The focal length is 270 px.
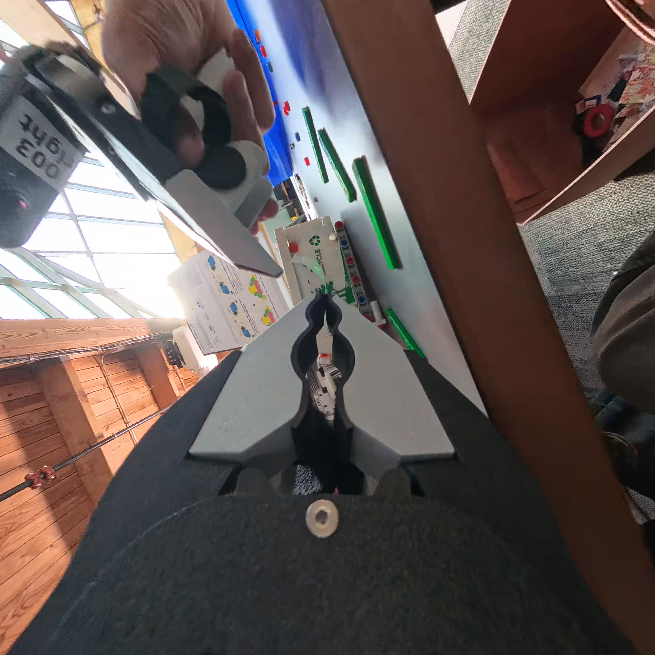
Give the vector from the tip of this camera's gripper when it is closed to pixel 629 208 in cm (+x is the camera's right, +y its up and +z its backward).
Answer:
(74.6, 27.9, -52.6)

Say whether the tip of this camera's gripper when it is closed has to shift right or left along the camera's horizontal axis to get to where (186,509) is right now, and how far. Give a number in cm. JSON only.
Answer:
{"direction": "left", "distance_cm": 2.7}

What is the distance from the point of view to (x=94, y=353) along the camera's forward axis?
284.2 centimetres

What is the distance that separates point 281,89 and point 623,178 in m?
0.882

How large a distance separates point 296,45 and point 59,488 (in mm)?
3462

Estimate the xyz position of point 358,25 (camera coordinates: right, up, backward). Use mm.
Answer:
(10, 97, -88)

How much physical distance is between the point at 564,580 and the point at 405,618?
0.095 ft

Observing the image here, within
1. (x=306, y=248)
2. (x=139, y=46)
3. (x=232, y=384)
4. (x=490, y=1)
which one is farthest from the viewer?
(x=490, y=1)

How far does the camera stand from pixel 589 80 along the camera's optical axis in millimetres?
644

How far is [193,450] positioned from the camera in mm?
65

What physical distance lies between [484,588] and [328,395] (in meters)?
0.583

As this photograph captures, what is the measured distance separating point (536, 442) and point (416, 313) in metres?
0.064

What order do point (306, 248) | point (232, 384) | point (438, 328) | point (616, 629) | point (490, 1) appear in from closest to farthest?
point (616, 629) → point (232, 384) → point (438, 328) → point (306, 248) → point (490, 1)

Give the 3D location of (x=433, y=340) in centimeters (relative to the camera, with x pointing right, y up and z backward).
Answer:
(4.6, -0.6, -11.8)

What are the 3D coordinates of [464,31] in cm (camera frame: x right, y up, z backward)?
(45.8, 99.1, -91.9)

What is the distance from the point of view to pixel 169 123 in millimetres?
132

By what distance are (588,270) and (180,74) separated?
1118 mm

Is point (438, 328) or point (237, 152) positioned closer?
point (438, 328)

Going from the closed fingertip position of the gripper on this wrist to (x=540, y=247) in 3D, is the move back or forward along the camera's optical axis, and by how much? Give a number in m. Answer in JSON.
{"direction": "forward", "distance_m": 0.816}

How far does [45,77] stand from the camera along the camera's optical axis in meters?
0.124

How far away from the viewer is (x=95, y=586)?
1.68 inches

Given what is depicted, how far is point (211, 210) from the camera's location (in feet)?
0.448

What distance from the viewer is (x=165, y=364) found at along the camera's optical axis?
3.726 m

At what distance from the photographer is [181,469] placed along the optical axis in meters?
0.061

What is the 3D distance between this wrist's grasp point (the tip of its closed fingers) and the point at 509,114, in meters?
0.934

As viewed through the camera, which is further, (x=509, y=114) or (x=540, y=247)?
(x=540, y=247)
